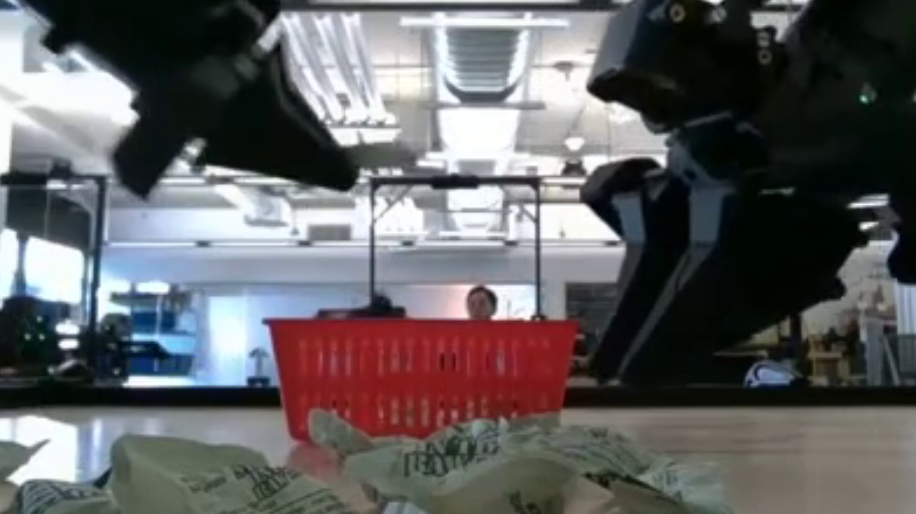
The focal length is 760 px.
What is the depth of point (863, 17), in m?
0.282
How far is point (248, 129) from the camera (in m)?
0.364
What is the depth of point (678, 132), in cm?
31.3
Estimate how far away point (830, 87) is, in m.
0.276
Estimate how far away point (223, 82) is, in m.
0.278
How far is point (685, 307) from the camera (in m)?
0.265
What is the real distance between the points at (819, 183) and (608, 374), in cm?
10.2
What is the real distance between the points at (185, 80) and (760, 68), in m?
0.201
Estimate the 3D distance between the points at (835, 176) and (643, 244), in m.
0.078
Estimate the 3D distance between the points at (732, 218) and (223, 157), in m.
0.233
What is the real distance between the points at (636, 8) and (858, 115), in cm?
9.5
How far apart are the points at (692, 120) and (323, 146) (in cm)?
17.7
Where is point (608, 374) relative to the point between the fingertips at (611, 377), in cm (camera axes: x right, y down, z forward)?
0.1, 0.0, 1.1
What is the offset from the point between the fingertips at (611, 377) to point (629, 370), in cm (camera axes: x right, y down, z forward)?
0.4, -0.4, -1.5
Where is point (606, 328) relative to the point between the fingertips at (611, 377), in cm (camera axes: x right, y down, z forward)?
0.1, -1.8, 1.3
